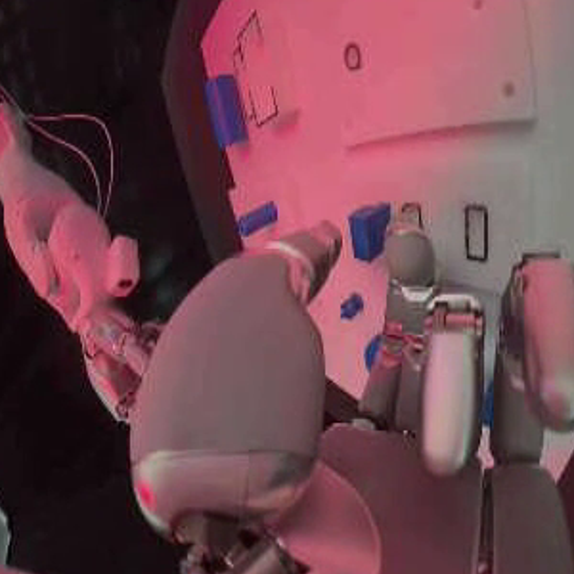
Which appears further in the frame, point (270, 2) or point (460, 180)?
point (270, 2)

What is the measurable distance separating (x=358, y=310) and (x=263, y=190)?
0.147 meters

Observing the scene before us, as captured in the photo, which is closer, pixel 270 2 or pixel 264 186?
pixel 270 2

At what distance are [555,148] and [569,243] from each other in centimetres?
3.4

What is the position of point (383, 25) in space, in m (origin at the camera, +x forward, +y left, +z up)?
(0.097, -0.042, 0.104)

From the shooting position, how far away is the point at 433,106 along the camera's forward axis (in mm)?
95

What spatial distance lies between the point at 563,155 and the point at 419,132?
7.1 cm

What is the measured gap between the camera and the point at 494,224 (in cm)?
9.2

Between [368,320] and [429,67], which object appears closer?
[429,67]

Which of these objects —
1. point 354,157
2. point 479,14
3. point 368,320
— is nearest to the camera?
point 479,14

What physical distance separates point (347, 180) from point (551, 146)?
0.409 ft

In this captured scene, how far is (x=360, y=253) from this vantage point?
0.440 feet

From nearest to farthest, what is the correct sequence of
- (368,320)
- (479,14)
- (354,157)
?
(479,14) → (354,157) → (368,320)

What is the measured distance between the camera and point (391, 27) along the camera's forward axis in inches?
3.72

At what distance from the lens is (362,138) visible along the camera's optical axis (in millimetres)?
137

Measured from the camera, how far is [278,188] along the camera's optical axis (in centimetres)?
24.9

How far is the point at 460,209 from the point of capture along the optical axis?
104 mm

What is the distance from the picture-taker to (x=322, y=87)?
15.1 centimetres

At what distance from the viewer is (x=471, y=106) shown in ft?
0.261

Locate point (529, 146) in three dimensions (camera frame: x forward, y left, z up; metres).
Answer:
(0.069, -0.096, 0.047)

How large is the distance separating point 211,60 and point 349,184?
0.812ft

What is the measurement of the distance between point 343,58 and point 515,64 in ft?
0.312

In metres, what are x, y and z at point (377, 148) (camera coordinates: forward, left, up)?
(0.137, -0.051, 0.066)
